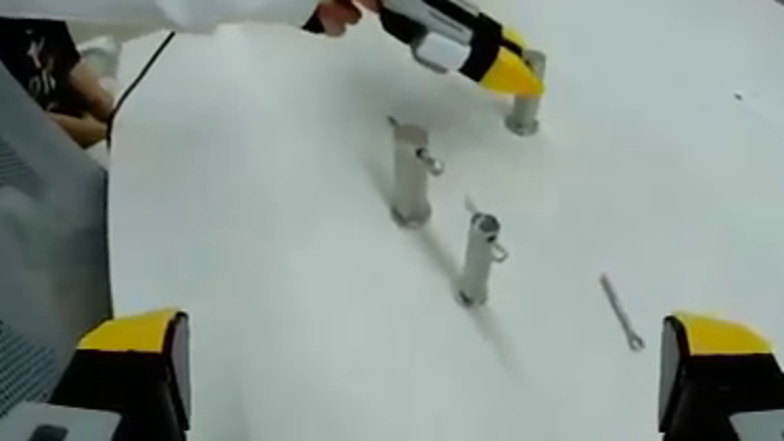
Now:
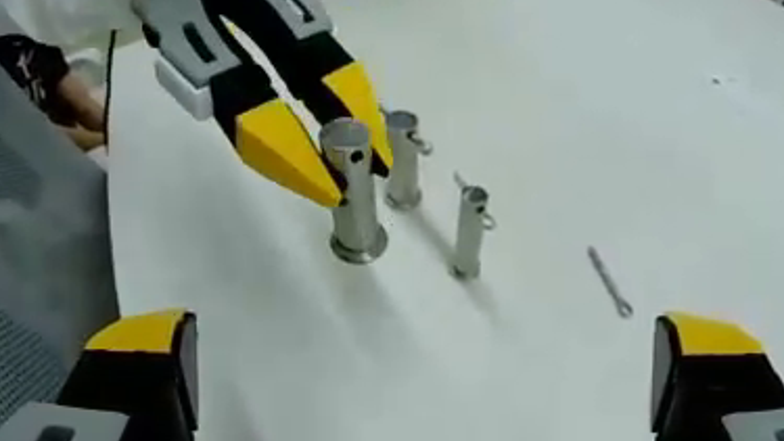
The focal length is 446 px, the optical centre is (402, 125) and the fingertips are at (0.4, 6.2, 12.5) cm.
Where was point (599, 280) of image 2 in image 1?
[611, 311]
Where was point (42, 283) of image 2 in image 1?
[36, 288]
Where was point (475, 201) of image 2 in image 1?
[486, 230]
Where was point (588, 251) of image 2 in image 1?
[601, 280]
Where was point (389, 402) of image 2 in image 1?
[387, 426]
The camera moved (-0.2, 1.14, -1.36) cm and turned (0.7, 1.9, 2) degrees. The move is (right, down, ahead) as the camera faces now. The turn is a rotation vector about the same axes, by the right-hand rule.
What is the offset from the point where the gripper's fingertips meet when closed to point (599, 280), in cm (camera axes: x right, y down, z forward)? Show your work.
In image 1: (611, 311)
Lens distortion: too large to triangulate
Depth ≈ 23.2 cm
Right of the camera ≈ 11.6 cm
Down from the camera ≈ 9.1 cm
From the fingertips = (right, down, depth) - fingertips = (11.6, 9.1, 23.2) - (0.4, 6.2, 12.5) = (11.2, 2.9, 10.7) cm
If I closed now, would that point be between the fingertips? no
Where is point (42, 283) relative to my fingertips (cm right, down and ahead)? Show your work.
In image 1: (36, 288)
Lens distortion: too large to triangulate
Depth ≈ 20.2 cm
Right of the camera ≈ -23.0 cm
Down from the camera ≈ 10.1 cm
From the fingertips = (right, down, depth) - fingertips = (-23.0, 10.1, 20.2) - (0.4, 6.2, 12.5) = (-23.4, 3.9, 7.7) cm
If I closed now, would that point be between the fingertips? no
